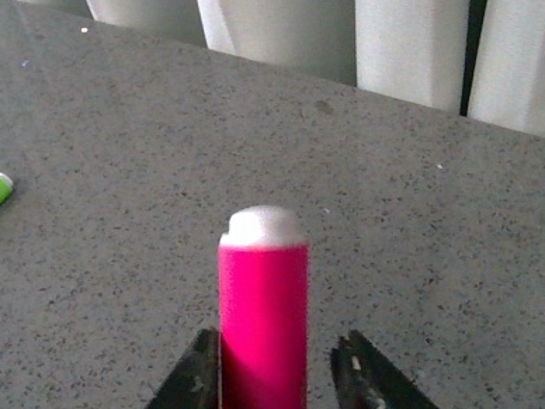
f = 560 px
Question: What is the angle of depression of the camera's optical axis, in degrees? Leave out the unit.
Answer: 46

